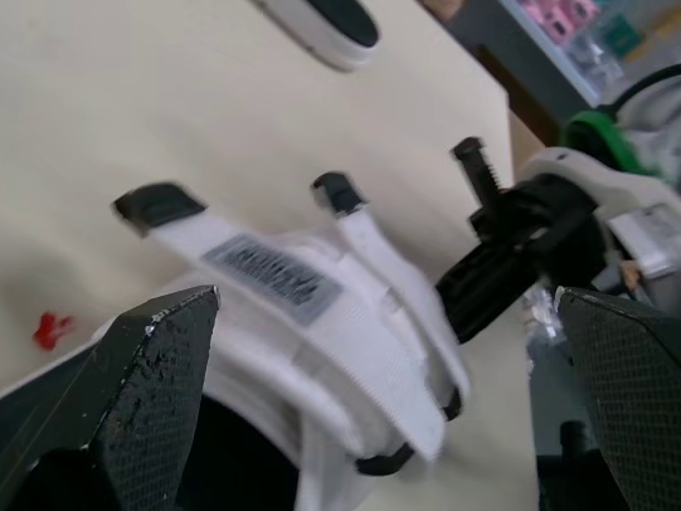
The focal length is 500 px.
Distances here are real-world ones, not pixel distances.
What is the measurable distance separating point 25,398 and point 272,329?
6.9 centimetres

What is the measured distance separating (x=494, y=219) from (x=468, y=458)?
0.120 meters

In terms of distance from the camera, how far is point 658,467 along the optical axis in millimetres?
69

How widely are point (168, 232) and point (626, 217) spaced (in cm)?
17.5

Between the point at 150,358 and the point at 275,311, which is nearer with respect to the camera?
the point at 150,358

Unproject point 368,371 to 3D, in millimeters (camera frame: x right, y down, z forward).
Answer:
(8, 32, 137)

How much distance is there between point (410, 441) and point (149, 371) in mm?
89

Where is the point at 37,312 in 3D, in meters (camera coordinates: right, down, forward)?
(-0.094, 0.018, 0.153)

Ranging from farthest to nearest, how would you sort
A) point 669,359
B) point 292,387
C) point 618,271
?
point 618,271, point 292,387, point 669,359

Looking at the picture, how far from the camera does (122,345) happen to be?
6.9cm

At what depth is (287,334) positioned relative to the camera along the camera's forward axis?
140 mm

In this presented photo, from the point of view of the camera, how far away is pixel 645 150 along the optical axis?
22.9 centimetres

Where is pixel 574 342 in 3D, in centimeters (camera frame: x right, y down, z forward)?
(4.6, 1.7, 9.6)

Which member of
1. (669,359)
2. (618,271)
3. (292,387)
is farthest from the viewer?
(618,271)

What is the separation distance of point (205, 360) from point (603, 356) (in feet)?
0.242

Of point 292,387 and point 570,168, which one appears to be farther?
point 570,168

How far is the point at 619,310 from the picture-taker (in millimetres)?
81

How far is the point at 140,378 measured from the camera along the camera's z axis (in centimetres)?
6.7

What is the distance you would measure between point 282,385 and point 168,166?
0.126 meters

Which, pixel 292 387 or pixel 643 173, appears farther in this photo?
pixel 643 173

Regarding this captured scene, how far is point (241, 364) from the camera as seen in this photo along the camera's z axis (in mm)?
137

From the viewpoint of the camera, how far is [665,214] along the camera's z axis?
0.188 m

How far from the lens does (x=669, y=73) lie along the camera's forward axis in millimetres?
235
